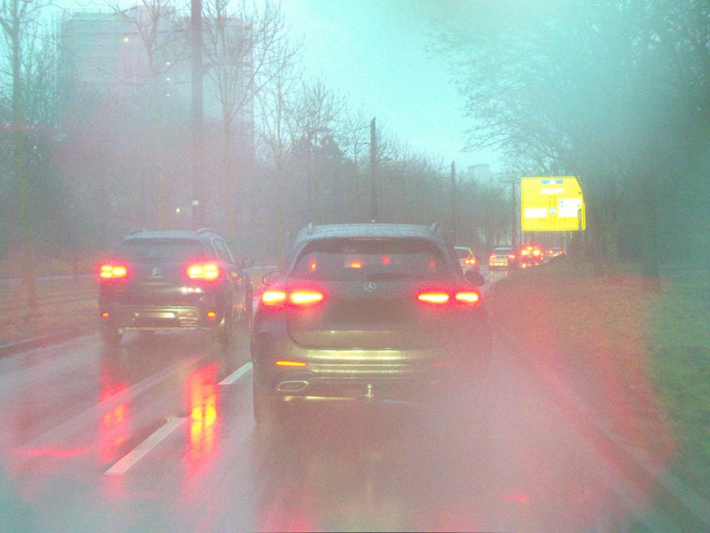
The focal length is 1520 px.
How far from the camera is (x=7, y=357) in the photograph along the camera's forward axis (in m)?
18.9

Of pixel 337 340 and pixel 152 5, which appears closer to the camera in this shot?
pixel 337 340

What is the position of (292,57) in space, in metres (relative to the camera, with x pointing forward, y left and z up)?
(45.26, 1.87, 6.16)

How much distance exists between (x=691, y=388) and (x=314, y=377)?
15.5ft

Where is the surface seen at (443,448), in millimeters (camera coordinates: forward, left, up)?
(10780, -626, -1281)

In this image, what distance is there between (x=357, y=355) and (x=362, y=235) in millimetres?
856

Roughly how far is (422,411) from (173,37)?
2598 cm

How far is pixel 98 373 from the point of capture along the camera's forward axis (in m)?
20.7

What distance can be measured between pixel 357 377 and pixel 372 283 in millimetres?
678

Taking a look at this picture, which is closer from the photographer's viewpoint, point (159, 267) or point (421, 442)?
point (421, 442)

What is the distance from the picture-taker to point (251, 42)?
44.5m

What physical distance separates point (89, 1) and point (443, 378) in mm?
15961

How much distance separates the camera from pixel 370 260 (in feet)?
35.8

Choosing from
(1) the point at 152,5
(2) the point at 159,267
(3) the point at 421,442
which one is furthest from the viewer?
(1) the point at 152,5

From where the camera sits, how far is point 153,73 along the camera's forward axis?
3527cm

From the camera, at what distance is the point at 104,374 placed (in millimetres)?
20713

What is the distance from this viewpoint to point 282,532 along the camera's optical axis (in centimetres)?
1082

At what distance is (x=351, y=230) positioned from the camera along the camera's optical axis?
428 inches

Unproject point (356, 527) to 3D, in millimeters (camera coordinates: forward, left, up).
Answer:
(10771, -8, -1836)

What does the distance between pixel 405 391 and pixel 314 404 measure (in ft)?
2.16

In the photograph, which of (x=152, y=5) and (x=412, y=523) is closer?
(x=412, y=523)

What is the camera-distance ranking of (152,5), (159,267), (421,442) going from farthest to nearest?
(152,5) → (159,267) → (421,442)

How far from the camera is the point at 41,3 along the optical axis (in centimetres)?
2472
